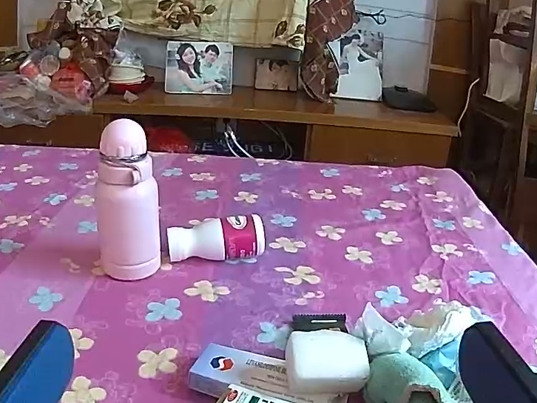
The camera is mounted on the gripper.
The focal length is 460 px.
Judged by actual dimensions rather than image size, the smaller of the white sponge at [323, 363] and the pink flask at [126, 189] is the white sponge.
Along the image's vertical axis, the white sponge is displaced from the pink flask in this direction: down.
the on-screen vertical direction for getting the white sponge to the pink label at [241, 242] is up
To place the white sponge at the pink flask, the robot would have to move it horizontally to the left in the image.
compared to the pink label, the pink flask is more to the left in this shot.
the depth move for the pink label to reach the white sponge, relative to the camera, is closer
